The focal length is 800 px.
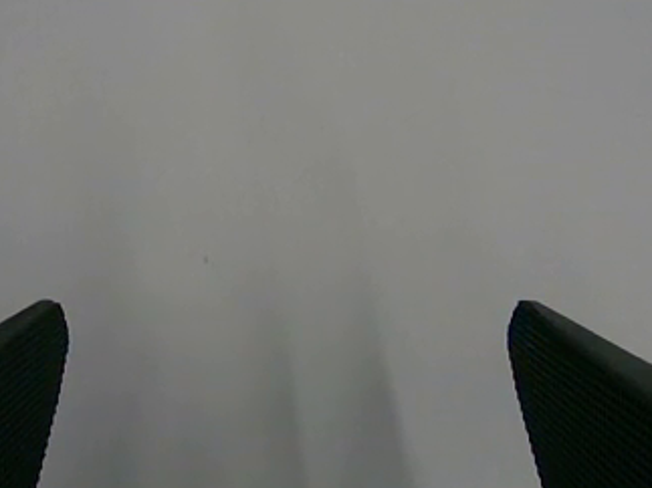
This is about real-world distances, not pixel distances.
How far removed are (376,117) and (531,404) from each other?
0.129 m

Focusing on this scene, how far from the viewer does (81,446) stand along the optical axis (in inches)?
7.70

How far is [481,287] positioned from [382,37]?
0.311 feet

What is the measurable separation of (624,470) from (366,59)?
18.5 cm

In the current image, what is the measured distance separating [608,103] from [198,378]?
0.167 metres

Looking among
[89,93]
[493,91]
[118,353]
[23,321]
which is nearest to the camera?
[23,321]

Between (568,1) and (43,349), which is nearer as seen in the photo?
(43,349)

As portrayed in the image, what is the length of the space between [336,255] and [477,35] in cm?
10.2

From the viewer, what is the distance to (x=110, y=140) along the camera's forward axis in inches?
9.28

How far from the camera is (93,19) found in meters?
0.255

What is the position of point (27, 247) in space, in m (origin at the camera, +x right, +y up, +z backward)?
(-0.083, -0.001, -0.217)

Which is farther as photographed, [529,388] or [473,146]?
[473,146]

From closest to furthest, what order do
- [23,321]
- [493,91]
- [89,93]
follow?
1. [23,321]
2. [89,93]
3. [493,91]

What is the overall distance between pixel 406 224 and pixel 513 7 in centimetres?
10.2

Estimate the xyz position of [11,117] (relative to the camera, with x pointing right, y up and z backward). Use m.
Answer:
(-0.095, 0.038, -0.234)

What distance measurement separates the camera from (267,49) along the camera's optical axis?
0.854ft

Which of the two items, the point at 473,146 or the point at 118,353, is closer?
the point at 118,353

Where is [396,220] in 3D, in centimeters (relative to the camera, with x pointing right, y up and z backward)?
(2.1, 0.7, -23.8)

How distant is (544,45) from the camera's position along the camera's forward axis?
0.918 ft

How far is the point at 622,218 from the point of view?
25.1 centimetres

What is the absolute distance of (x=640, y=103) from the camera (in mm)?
274

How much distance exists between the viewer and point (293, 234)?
231 millimetres

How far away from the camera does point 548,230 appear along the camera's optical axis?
245 mm
